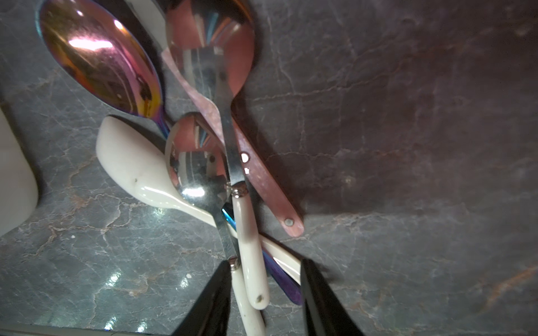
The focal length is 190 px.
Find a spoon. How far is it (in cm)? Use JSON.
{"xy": [90, 43], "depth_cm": 8.0}
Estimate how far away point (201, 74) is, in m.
0.085
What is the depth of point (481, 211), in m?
0.106
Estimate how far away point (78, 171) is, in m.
0.133
